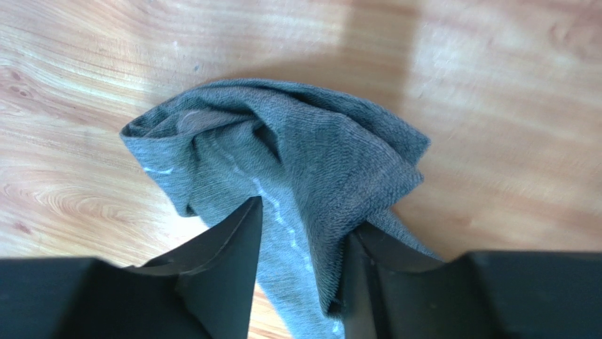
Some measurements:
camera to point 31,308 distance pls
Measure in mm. 31 mm.
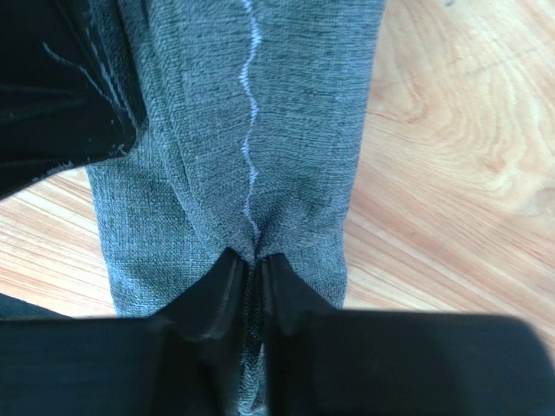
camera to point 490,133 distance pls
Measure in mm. 162 mm.
